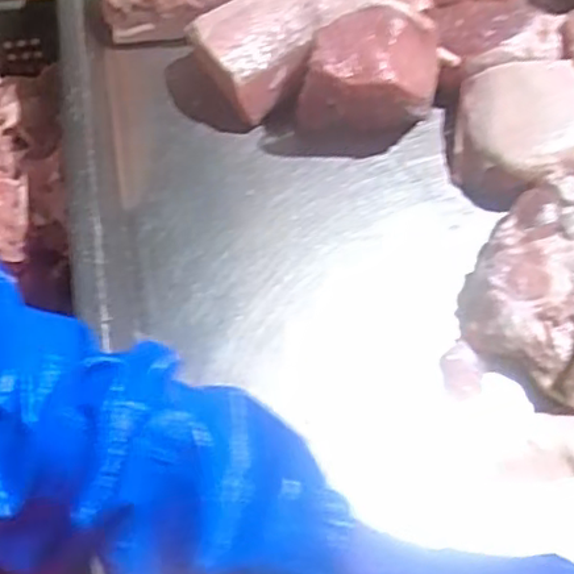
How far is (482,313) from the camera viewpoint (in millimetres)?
612

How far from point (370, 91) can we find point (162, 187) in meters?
0.21

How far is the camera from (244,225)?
0.68m

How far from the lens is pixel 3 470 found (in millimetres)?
308

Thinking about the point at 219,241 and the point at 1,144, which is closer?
the point at 219,241

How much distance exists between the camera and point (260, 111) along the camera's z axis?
73.0 cm

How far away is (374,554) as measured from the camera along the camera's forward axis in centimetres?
31.0

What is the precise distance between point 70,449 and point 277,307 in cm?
33.5

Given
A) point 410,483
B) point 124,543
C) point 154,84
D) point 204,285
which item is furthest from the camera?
point 154,84

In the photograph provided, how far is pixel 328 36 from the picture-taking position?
0.68m

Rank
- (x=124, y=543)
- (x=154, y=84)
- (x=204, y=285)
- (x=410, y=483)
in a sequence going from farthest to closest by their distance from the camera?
(x=154, y=84), (x=204, y=285), (x=410, y=483), (x=124, y=543)

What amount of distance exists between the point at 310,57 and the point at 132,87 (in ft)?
0.86

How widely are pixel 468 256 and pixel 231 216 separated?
0.700ft

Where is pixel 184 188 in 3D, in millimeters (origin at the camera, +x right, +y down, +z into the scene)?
(-93, -89, 695)

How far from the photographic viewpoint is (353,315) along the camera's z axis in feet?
2.08

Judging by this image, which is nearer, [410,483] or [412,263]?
[410,483]

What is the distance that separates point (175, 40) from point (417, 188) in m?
0.30

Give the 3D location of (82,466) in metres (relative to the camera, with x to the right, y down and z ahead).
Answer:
(-0.085, 0.075, 0.316)

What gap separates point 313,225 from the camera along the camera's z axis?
2.244 feet

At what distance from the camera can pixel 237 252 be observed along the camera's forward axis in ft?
2.18

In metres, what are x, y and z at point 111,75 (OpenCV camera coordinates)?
(-0.191, -0.230, 0.828)

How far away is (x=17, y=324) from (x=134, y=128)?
1.562ft

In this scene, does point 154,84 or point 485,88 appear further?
point 154,84
